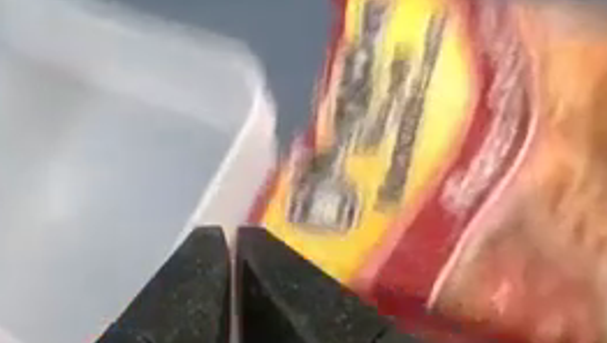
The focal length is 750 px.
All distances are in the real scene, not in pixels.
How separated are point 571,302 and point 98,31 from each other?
179 millimetres

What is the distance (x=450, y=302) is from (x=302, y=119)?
4.16 inches

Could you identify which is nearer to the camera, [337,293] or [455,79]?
[337,293]

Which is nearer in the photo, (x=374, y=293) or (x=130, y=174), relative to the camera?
(x=374, y=293)

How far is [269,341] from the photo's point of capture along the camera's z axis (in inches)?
3.26

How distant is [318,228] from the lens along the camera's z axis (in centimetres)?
23.2

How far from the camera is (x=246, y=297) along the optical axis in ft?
0.296

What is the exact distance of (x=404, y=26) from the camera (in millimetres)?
255

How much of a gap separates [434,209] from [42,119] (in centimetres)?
18.4

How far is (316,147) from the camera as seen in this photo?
247mm

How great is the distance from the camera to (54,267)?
29.4 cm

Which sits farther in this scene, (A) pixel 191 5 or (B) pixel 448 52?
(A) pixel 191 5

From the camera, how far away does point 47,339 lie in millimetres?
284

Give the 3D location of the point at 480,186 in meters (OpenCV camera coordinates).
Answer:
(0.048, 0.004, 0.224)

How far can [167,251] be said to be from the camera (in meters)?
0.287

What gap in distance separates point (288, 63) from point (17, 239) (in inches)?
5.32

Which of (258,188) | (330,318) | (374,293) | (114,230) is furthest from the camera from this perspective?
(114,230)

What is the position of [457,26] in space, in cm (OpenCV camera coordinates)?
(4.7, -4.6, 24.8)

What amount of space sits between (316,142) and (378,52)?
37mm

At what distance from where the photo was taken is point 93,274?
0.290 meters

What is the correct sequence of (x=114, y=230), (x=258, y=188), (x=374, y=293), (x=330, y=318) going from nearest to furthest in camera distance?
(x=330, y=318), (x=374, y=293), (x=258, y=188), (x=114, y=230)

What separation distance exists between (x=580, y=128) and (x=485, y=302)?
58 millimetres

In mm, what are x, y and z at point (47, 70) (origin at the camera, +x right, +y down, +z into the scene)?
(-118, -46, 329)
